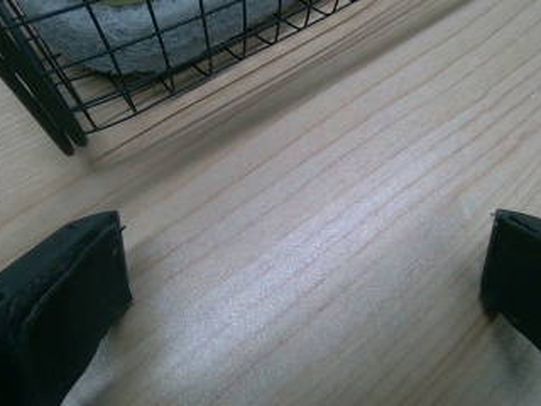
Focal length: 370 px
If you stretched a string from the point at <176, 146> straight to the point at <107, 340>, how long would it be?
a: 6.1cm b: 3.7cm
a
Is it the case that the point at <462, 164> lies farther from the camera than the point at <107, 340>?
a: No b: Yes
b
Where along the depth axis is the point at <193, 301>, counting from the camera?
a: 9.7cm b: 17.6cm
a
